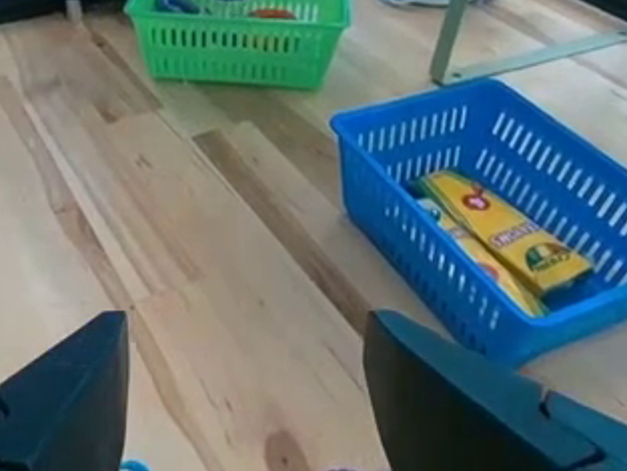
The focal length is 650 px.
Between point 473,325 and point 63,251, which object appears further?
point 63,251

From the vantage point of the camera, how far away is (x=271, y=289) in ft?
1.10

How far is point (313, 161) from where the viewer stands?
416 mm

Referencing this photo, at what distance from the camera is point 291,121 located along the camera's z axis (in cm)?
44.7

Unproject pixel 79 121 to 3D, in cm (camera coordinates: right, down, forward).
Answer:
(-15.9, -7.8, 42.2)

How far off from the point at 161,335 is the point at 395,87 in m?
0.28

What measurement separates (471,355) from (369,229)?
0.886 feet

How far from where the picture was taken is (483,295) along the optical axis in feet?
0.93

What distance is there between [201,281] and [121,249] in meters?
0.05

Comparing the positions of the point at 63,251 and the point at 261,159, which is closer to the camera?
the point at 63,251

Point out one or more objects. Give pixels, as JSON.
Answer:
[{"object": "basket", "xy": [239, 19]}]

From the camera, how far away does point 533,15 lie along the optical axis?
0.60m

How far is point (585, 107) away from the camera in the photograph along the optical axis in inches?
19.51

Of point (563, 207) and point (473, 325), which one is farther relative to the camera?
point (563, 207)

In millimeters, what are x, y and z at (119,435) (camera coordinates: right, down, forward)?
(-28, 29, 91)

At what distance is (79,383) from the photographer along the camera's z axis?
2.86 inches

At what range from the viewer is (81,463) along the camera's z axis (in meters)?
0.07

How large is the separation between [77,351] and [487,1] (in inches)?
23.78
